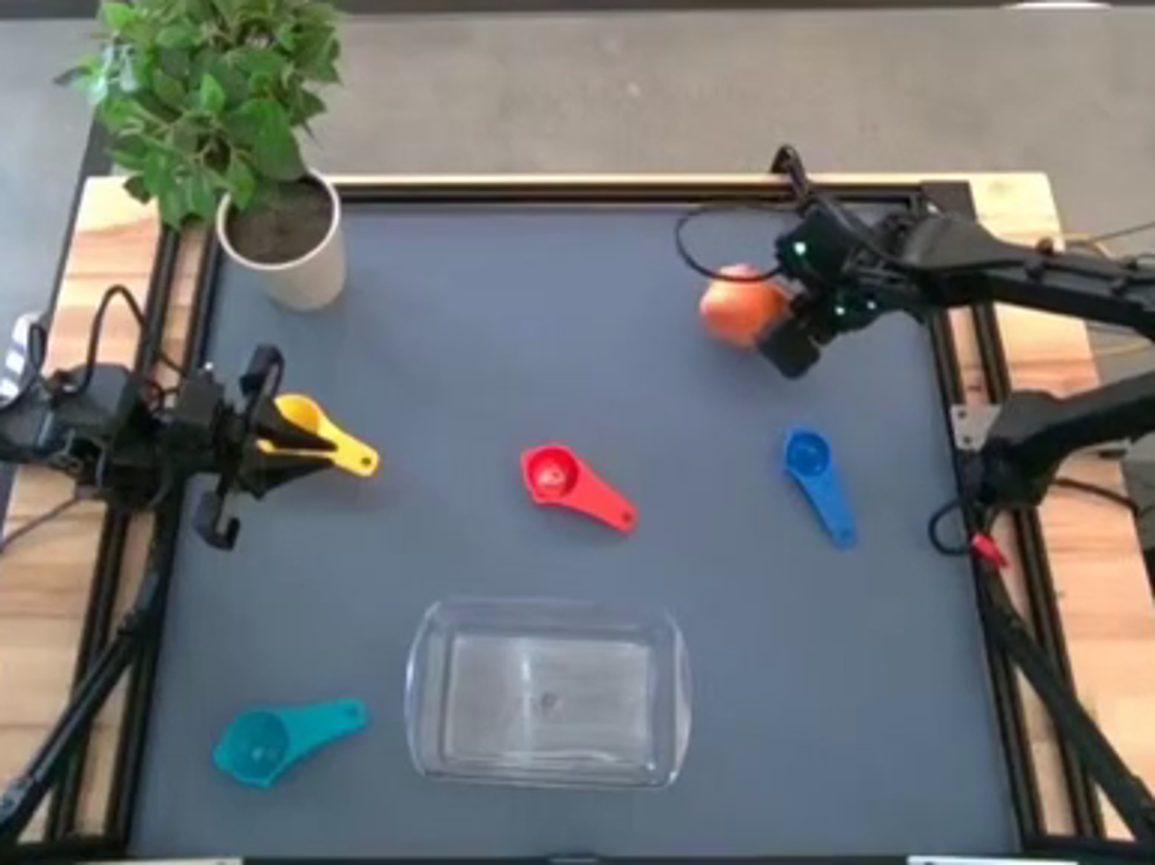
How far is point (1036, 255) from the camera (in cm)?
75.2
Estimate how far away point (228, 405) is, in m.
0.850
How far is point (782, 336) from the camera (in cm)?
93.9
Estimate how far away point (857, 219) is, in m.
0.835
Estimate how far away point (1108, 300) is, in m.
0.702
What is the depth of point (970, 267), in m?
0.765
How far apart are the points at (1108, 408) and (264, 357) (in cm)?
74.4
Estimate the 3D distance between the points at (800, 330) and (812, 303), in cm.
3.8
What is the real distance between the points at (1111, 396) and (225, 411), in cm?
77.4
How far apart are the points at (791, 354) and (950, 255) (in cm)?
20.2
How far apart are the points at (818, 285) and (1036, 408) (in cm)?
23.5
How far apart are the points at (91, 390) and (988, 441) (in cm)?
81.4
